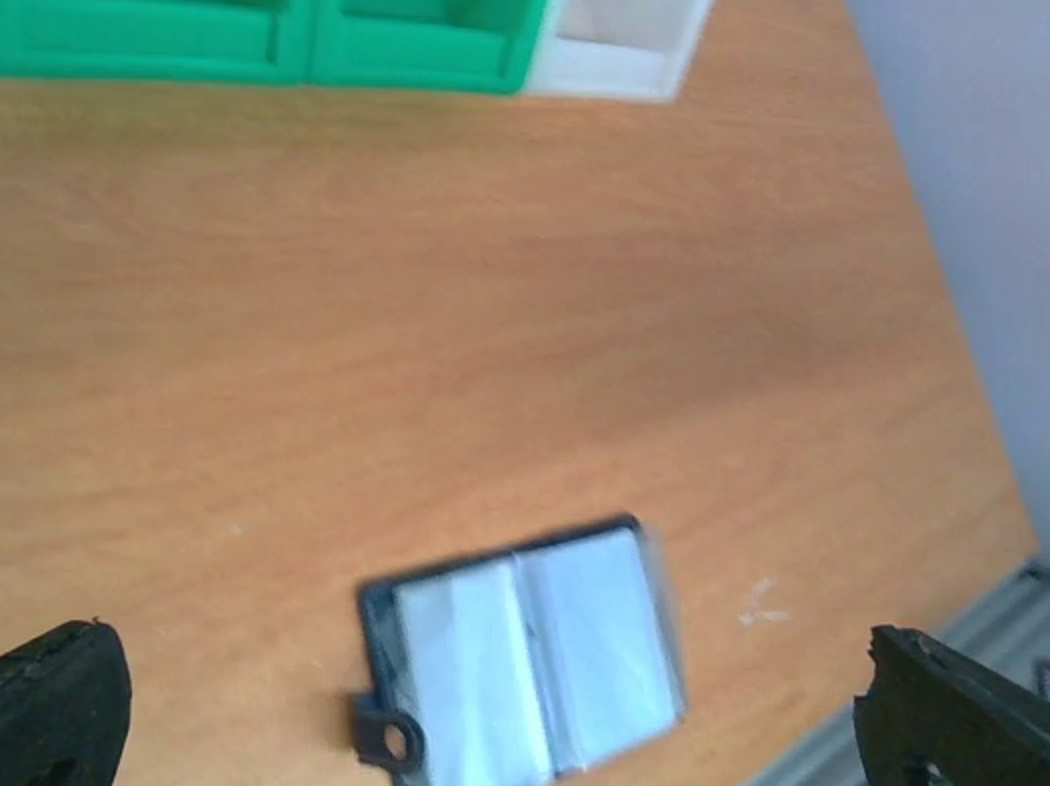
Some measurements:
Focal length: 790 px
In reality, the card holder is 10.1 centimetres wide.
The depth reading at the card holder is 34.0 centimetres.
